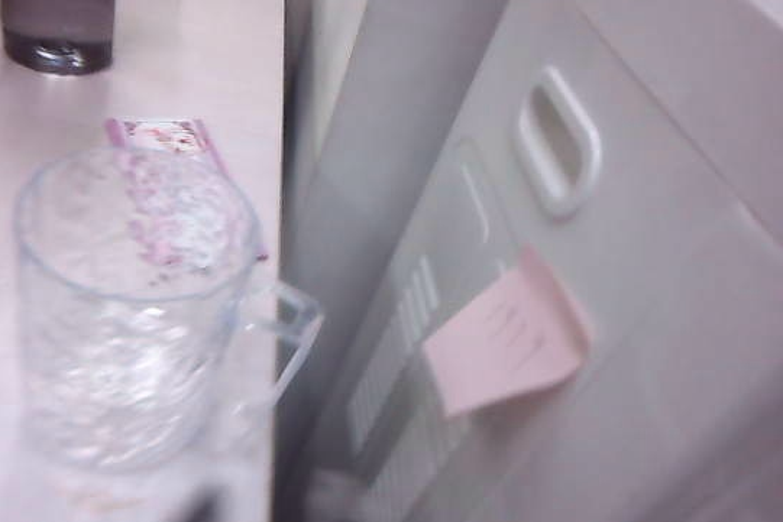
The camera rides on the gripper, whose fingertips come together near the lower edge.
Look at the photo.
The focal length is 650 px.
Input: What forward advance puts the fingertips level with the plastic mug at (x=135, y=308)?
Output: Close to 0.105 metres.
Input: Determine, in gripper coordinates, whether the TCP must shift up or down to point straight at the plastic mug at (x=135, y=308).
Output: Go down.
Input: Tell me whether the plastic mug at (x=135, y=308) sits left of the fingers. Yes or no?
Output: Yes
